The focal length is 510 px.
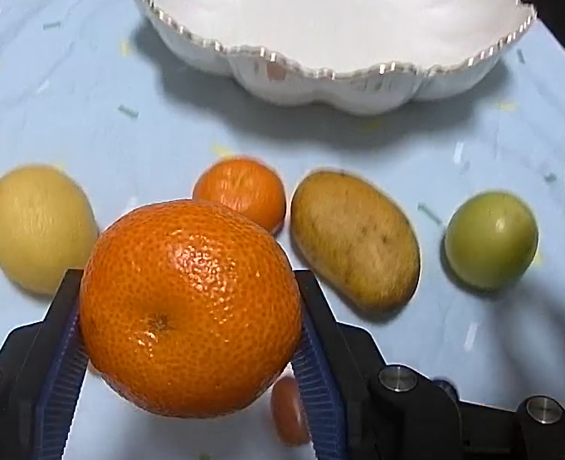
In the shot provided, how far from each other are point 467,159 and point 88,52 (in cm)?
26.0

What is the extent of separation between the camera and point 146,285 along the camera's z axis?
91mm

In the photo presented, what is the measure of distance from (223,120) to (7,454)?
0.254 meters

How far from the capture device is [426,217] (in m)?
0.269

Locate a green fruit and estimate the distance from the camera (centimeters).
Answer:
(491,241), 22.3 centimeters

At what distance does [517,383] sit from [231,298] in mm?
189

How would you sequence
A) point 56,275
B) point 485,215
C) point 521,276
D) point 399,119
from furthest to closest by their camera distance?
point 399,119, point 521,276, point 485,215, point 56,275

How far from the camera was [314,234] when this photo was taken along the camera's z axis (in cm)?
22.9

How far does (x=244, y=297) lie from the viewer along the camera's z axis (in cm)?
9.3

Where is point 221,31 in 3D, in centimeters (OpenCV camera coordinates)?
(-4.0, -13.5, 32.8)

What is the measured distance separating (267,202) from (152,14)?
0.117 metres

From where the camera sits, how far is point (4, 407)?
6.8 centimetres

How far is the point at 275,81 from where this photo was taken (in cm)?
24.6

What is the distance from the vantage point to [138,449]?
0.196 meters

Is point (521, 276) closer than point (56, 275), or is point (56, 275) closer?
point (56, 275)

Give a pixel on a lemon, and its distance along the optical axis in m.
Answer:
(37,227), 0.197 m

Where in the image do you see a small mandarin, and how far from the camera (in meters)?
(240,189), 0.233 meters

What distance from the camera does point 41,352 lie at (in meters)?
0.081

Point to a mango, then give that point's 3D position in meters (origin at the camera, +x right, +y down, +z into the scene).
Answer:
[356,241], at (0.033, 0.005, 0.225)

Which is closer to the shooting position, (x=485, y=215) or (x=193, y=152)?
(x=485, y=215)

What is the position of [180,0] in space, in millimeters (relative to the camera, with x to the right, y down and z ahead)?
(-68, -159, 324)
